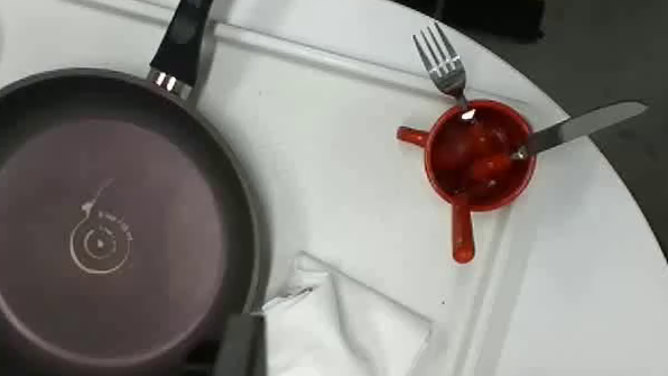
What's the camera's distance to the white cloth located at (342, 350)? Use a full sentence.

The distance between the lens and the white cloth located at (342, 350) is 710 mm.

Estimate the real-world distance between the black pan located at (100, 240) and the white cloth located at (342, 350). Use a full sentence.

distance from the black pan located at (100, 240) to the white cloth located at (342, 350) is roughly 261 mm

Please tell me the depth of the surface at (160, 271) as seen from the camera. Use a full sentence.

The distance between the lens and the surface at (160, 271) is 786 mm.

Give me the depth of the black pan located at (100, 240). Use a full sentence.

The camera sees the black pan located at (100, 240) at a depth of 788 mm.

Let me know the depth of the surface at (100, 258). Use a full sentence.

The surface at (100, 258) appears at a camera distance of 788 mm.

